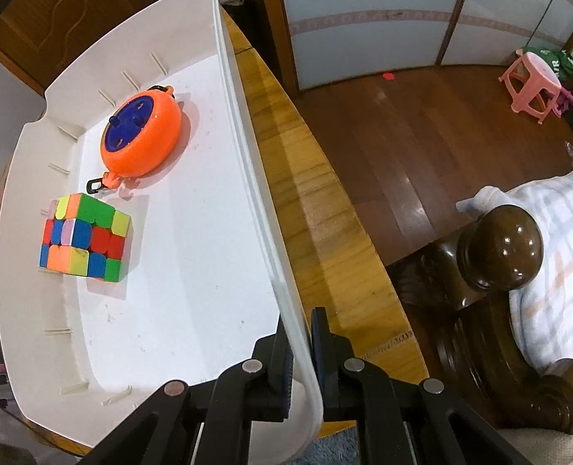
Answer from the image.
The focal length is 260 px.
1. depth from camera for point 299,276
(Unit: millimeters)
Close to 151 mm.
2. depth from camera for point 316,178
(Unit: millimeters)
Close to 164 mm.
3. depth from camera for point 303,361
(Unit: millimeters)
Close to 69 mm.
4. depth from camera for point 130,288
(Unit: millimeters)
Close to 165 mm.
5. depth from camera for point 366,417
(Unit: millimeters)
Close to 52 mm.
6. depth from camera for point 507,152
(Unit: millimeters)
Close to 777 mm.
